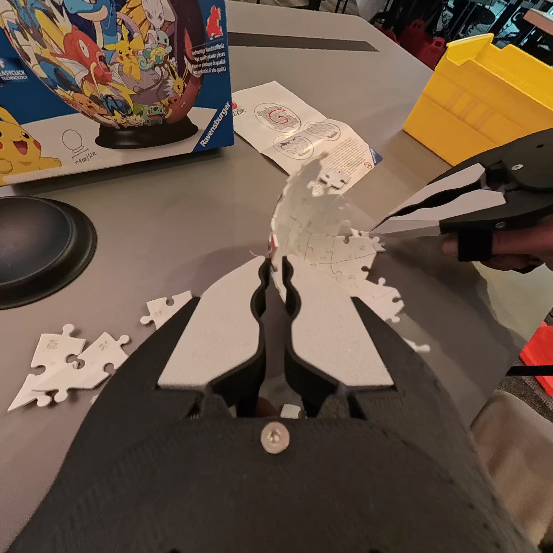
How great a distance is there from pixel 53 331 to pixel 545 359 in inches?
64.47

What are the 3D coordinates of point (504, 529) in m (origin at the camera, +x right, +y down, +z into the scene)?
(0.040, 0.044, 0.041)

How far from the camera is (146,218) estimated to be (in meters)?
0.198

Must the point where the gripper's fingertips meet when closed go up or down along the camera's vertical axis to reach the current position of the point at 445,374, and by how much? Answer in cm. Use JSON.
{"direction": "down", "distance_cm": 9.2}

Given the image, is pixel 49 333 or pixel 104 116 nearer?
pixel 49 333

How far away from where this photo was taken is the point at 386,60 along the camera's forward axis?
1.713 ft

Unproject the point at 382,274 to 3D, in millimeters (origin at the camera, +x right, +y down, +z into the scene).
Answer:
(105, -2, 229)

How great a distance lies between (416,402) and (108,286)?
0.190 metres

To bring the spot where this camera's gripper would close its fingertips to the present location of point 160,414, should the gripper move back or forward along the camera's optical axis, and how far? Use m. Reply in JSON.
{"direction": "back", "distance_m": 0.086}

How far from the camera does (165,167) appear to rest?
0.228 metres

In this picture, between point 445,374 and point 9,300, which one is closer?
point 9,300

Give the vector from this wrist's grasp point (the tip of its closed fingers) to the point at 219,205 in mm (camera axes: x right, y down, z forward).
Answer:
(-55, -57, 79)

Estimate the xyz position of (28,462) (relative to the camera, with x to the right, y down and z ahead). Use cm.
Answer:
(-12.5, 9.4, 11.7)

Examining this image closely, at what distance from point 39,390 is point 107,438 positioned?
117 mm

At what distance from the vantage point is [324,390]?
6.6 centimetres

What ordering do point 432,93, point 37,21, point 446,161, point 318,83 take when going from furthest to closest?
1. point 318,83
2. point 446,161
3. point 432,93
4. point 37,21

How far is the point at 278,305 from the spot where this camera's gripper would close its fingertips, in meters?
0.057

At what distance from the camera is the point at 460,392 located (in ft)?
0.621

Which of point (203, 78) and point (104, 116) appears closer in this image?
point (104, 116)

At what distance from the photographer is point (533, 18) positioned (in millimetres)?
1037

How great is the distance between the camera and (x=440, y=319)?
0.219m

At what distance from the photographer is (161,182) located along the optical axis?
21.8cm

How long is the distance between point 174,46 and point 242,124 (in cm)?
12.1

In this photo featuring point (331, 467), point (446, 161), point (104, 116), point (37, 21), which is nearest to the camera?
point (331, 467)

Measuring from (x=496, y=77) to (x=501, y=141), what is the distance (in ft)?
0.248

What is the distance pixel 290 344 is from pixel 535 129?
0.418 metres

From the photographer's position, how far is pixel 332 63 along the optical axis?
1.453ft
